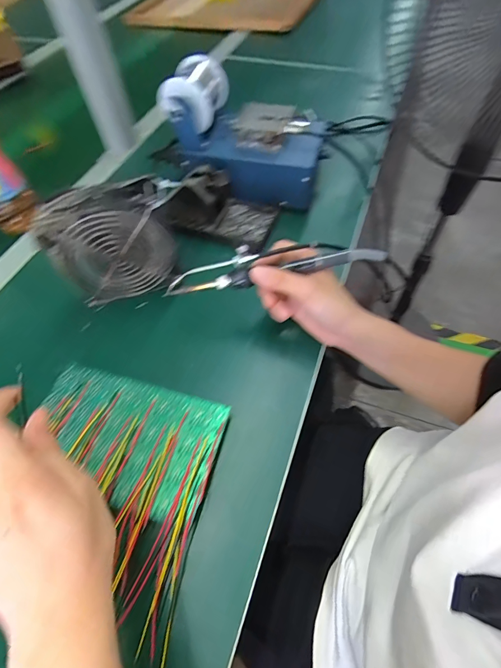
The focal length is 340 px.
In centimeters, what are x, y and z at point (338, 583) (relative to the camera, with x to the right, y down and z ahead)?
(9.0, 25.8, 35.2)

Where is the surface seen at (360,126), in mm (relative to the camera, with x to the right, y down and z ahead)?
(191, -359, 590)

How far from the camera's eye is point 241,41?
893mm

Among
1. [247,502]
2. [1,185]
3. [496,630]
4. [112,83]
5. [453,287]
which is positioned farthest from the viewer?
[453,287]

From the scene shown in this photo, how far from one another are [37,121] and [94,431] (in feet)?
3.346

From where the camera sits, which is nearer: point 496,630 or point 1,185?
point 496,630

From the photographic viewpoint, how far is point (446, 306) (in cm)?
128.2

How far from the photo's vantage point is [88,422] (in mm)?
314

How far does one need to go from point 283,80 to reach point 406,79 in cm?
32.0

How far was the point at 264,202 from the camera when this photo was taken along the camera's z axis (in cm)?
47.0

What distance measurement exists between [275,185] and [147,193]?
0.612ft

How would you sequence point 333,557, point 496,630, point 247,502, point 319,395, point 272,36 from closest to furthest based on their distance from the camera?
point 496,630 → point 247,502 → point 333,557 → point 272,36 → point 319,395

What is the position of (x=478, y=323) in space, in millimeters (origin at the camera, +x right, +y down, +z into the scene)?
(854, -39, 1275)

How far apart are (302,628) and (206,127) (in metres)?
0.583

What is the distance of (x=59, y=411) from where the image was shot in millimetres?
318

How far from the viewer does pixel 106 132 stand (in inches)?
21.92

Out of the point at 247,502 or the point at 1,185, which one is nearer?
the point at 247,502

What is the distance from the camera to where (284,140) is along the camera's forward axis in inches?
17.33

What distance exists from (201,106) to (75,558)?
461 millimetres

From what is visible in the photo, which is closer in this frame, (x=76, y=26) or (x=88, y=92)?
(x=76, y=26)

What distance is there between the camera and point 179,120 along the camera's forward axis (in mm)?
418

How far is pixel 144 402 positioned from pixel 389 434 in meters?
0.309

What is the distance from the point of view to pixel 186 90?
1.310 feet
